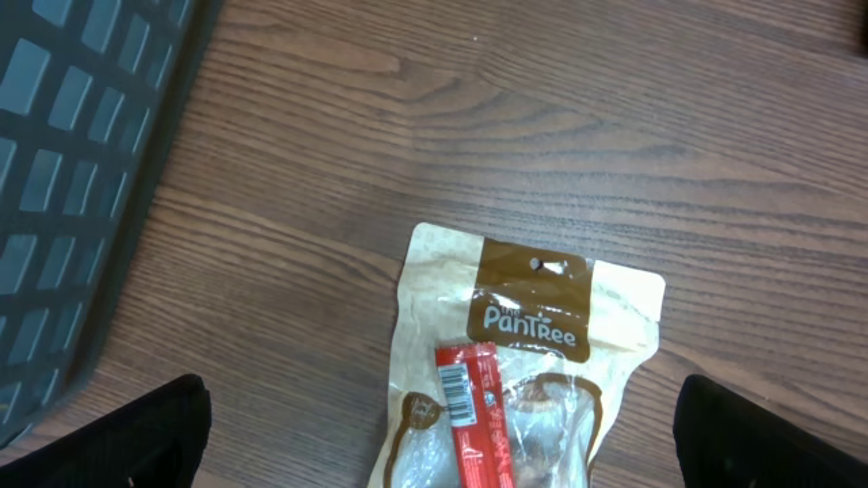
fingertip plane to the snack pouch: 14.4 centimeters.
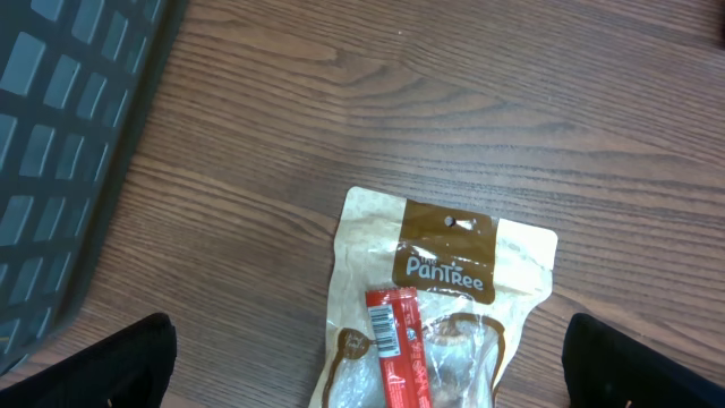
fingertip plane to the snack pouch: 14.4 centimeters.
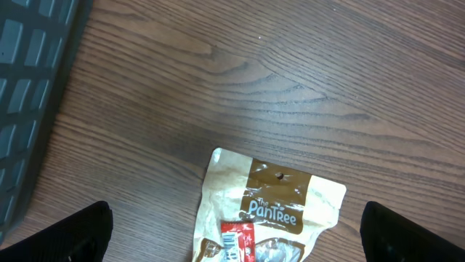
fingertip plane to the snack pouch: 12.5 centimeters.
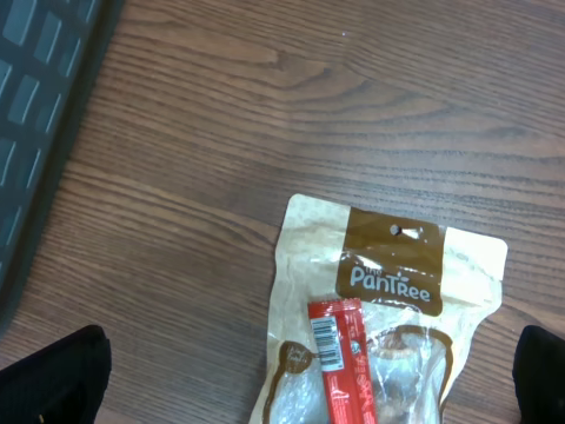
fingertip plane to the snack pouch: 14.4 centimeters.
